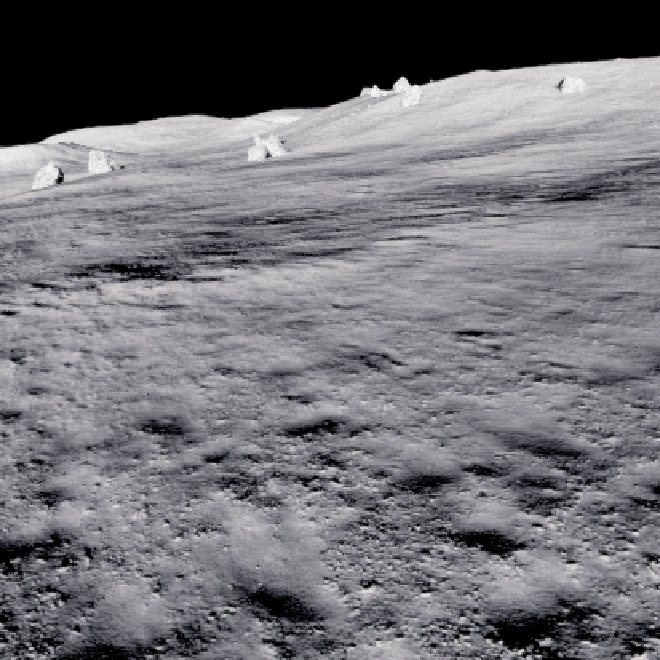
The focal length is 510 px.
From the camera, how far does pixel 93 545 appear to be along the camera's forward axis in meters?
6.24

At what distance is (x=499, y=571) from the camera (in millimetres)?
5486

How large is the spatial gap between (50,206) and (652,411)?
52333mm

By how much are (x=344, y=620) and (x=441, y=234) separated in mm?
16920

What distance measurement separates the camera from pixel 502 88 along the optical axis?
7802 centimetres

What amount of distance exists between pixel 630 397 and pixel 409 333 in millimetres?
4350

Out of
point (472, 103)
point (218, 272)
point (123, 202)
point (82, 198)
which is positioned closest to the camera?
point (218, 272)

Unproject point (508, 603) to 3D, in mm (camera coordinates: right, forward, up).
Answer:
(1683, 5144, -2577)

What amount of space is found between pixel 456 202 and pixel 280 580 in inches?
950

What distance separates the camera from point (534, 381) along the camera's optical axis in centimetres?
896

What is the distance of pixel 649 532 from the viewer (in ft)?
19.0

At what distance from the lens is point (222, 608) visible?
5.31 m

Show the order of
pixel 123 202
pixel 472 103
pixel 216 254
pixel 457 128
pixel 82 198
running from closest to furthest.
pixel 216 254 < pixel 123 202 < pixel 82 198 < pixel 457 128 < pixel 472 103

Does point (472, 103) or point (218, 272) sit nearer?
point (218, 272)

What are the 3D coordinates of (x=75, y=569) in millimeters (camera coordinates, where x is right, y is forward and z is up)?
(-2949, 5914, -2754)

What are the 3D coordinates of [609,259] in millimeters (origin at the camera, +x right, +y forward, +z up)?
(7835, 14833, 2033)

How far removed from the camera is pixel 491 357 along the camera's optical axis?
994 cm

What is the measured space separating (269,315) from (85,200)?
4503 centimetres

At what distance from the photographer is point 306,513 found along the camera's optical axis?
6.47 meters

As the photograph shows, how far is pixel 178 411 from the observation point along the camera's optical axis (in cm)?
911

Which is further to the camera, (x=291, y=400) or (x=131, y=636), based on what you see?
(x=291, y=400)

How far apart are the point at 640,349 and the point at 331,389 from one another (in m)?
5.64
